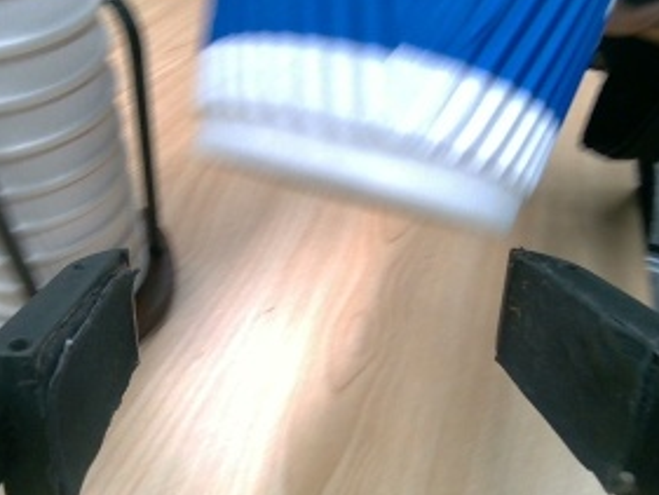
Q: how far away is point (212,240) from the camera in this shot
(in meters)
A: Around 0.265 meters
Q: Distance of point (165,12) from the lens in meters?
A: Around 0.460 meters
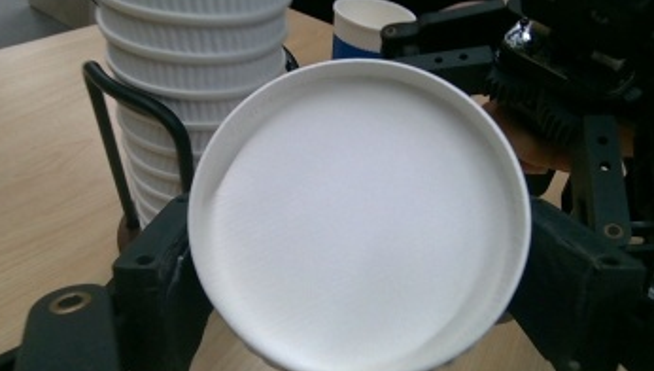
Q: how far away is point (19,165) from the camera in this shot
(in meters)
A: Around 0.291 meters
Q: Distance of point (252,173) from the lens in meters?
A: Around 0.080 meters
